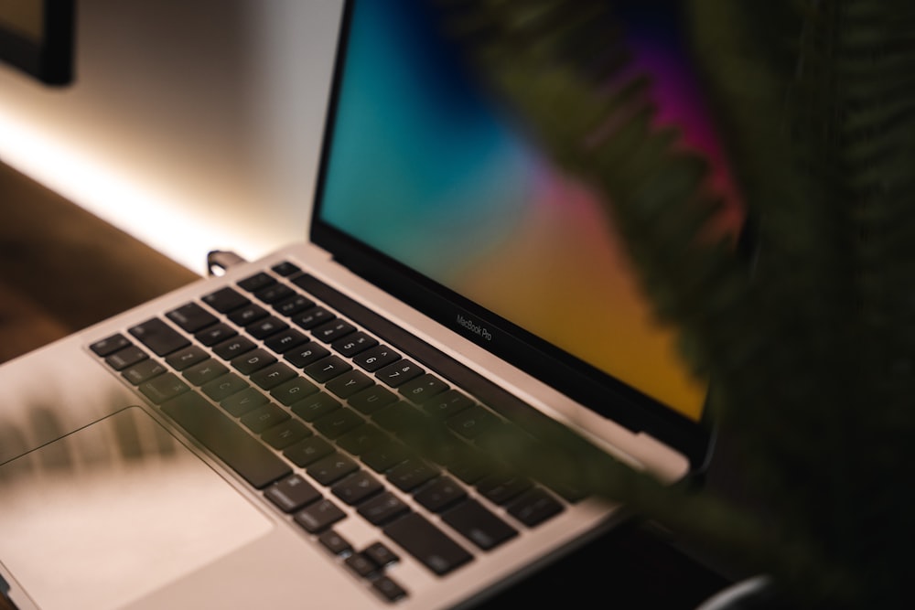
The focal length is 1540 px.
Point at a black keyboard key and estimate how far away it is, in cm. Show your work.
Location: (226, 440)
Edges: (172, 399), (279, 478)
Size in pixels = √((279 - 172)² + (478 - 399)²) = 133 px
Physical size ≈ 7.2 cm
Depth = focal length × physical size / size in pixels = 1540 × 7.2 / 133 = 83.4 cm
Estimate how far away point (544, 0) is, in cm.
75.6
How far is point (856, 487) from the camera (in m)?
0.821
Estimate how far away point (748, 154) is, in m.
0.803
